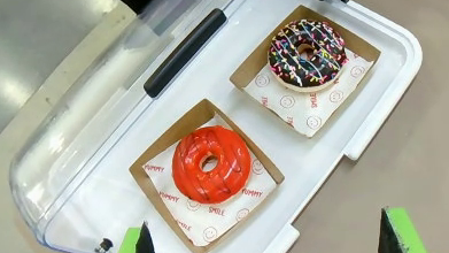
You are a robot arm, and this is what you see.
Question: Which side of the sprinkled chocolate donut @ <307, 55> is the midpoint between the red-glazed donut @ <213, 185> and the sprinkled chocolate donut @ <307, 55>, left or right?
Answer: Left

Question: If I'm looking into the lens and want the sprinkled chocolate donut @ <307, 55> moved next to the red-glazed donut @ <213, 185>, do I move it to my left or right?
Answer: Right

